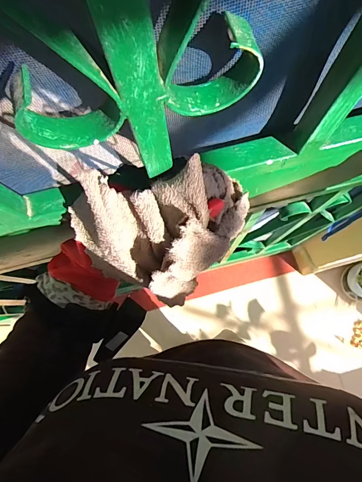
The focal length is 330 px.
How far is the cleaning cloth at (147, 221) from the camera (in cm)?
25.7
